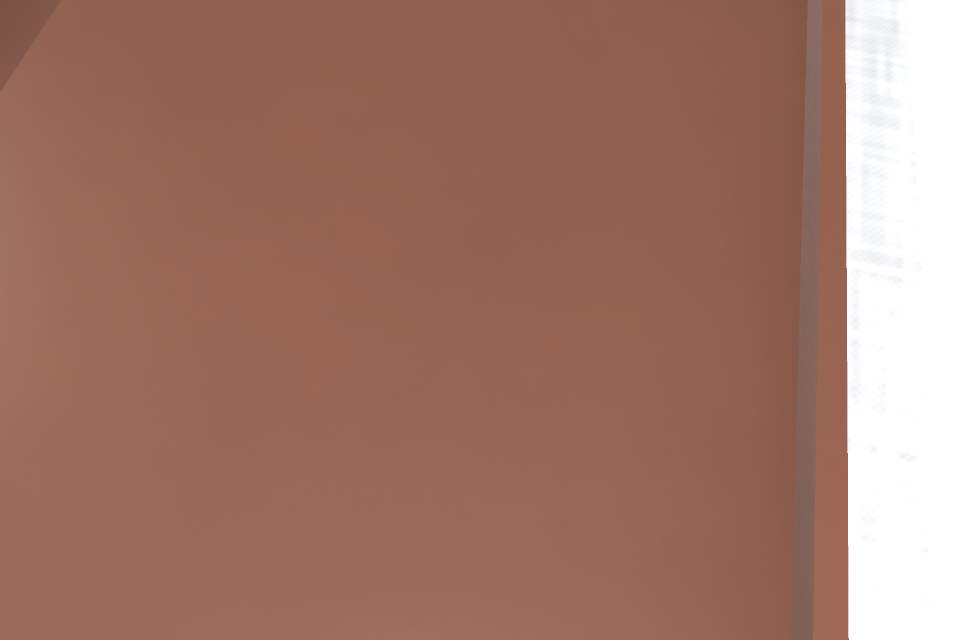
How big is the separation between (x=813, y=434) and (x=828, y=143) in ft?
0.28

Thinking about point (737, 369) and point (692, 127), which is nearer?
point (737, 369)

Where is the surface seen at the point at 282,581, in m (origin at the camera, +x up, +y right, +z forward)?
(-0.053, -0.040, 0.209)

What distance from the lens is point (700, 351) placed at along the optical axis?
246 mm

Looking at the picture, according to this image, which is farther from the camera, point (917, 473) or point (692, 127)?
point (692, 127)

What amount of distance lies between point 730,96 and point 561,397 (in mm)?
114

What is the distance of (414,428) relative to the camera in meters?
0.23

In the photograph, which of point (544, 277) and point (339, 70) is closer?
point (544, 277)

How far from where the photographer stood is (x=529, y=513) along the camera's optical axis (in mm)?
220

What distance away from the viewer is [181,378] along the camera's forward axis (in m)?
0.23

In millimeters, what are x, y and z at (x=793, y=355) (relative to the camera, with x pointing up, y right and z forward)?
(-8, 75, 247)

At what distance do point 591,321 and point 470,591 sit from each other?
7.3 centimetres

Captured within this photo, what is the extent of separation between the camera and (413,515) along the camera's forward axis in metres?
0.22

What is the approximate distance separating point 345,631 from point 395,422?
0.157 feet

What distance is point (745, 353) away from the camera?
0.808 feet

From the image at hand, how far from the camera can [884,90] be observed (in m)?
0.30

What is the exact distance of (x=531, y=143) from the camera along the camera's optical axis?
0.28 metres

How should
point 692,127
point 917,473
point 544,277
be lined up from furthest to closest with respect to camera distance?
point 692,127
point 544,277
point 917,473

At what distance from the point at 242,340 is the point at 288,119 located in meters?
0.07

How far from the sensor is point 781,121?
0.29m

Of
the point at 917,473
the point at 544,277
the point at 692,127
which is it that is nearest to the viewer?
the point at 917,473

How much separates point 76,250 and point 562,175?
12.5cm

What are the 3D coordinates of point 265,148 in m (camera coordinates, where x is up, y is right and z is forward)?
(0.046, -0.057, 0.275)
